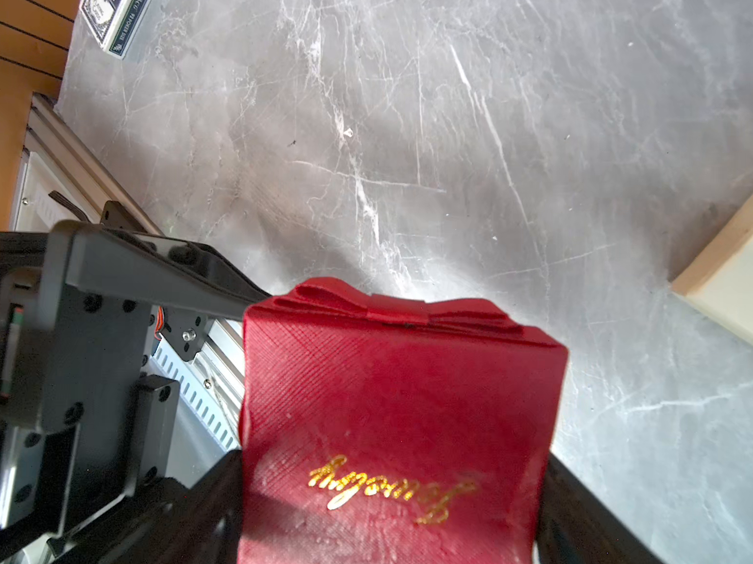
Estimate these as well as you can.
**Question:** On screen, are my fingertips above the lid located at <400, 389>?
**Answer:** no

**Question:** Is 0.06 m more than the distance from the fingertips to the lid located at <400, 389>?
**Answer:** yes

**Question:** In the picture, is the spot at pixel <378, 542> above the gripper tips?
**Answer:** no

